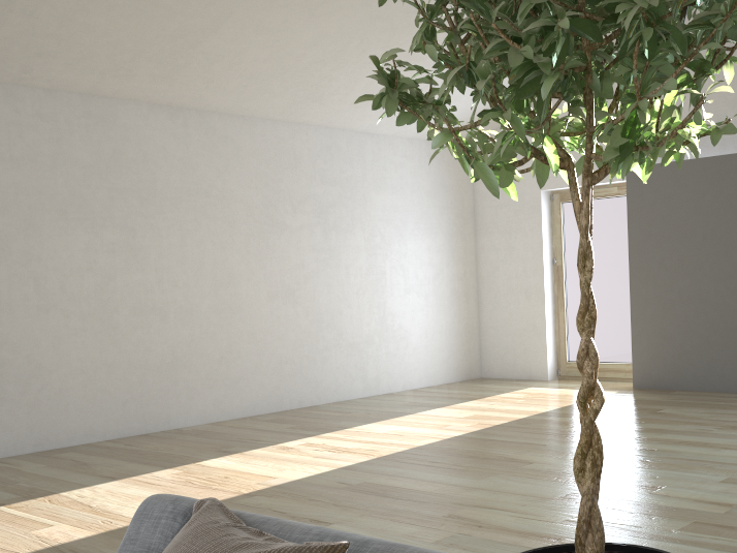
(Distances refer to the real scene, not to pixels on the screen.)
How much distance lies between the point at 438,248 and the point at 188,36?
162 inches

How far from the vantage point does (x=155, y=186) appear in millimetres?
8077

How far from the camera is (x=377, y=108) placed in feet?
6.04

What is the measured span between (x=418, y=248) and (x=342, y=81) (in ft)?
7.68

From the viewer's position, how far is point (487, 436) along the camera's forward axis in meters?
6.69

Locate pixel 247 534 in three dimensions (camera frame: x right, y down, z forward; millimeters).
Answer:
(-223, 478, 1706)

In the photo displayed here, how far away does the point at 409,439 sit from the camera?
267 inches

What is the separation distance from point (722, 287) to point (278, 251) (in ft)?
13.9

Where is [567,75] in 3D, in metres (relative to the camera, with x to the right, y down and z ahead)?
(0.34, -0.34, 1.56)

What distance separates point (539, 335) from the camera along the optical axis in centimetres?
1030

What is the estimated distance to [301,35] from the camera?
775 centimetres

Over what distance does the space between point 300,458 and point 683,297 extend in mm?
4370

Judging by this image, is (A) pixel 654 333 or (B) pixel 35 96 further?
(A) pixel 654 333

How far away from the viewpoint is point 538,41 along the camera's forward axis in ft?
5.42

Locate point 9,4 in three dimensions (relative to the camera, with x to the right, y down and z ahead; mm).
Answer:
(-2331, -1770, 6462)

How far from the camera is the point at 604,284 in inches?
390

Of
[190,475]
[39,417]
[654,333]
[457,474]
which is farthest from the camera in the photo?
[654,333]

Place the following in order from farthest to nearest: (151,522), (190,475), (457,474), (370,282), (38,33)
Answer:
(370,282), (38,33), (190,475), (457,474), (151,522)

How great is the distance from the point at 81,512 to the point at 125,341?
2.85 meters

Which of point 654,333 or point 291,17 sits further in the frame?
point 654,333

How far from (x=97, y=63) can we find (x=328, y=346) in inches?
136

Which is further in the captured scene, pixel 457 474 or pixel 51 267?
pixel 51 267

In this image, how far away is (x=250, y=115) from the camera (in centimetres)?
876
